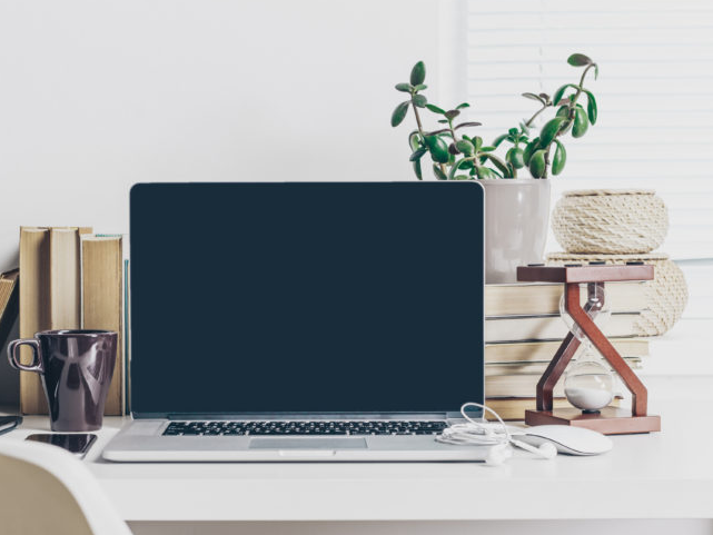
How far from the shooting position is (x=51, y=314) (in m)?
1.17

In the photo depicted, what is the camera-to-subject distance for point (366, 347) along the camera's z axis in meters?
1.12

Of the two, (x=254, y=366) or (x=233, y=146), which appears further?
(x=233, y=146)

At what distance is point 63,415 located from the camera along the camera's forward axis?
1.07 m

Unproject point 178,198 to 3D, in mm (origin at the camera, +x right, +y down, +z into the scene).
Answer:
(-208, -81, 1120)

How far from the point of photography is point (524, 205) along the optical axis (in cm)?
127

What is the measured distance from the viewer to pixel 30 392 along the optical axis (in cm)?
120

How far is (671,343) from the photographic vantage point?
1.49m

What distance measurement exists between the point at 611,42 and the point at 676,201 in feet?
0.94

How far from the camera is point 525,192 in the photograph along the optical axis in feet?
4.15

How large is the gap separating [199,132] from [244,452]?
0.60 m

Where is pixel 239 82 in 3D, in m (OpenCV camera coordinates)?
(-0.17, -0.27, 1.39)

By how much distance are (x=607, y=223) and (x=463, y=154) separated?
0.23m

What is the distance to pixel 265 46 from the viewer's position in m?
1.39

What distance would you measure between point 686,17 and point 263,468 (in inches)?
45.2

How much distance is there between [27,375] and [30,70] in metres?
0.45

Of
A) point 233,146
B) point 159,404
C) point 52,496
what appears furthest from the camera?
point 233,146

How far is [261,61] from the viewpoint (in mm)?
1392

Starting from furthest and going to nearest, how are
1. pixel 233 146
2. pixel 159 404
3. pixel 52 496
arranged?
pixel 233 146 → pixel 159 404 → pixel 52 496

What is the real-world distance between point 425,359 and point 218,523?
20.5 inches

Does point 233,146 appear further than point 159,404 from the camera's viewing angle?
Yes

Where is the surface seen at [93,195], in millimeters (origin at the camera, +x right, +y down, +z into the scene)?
(-377, -104, 1370)
